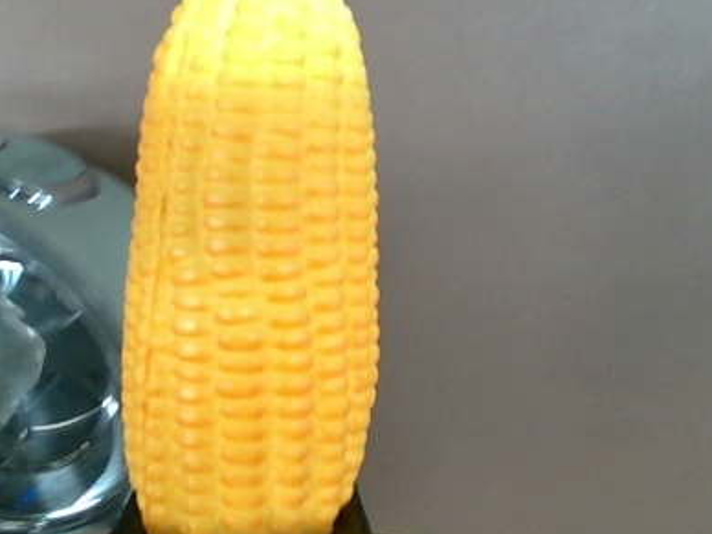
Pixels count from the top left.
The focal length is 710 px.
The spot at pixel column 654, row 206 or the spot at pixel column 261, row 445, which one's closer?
The spot at pixel column 261, row 445.
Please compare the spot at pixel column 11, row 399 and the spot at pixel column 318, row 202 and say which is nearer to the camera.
The spot at pixel column 318, row 202.
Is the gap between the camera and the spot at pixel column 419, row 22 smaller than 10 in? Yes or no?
No.
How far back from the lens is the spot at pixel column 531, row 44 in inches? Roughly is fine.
15 in.
